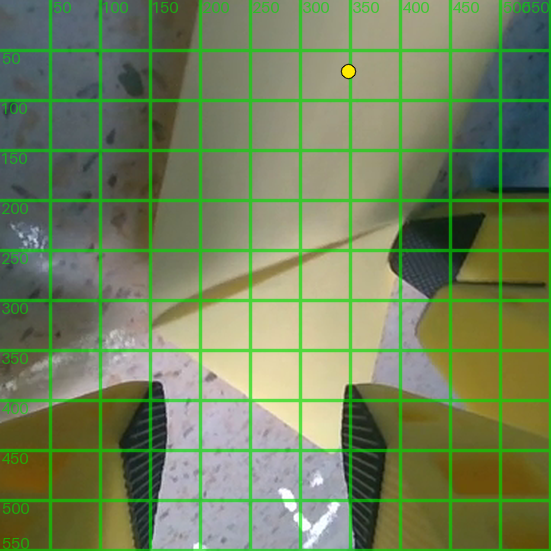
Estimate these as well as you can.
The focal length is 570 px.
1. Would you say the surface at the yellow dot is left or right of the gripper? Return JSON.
{"value": "right"}
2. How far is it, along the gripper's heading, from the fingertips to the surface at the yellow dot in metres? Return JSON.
{"value_m": 0.036}
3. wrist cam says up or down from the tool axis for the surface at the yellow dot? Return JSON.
{"value": "up"}
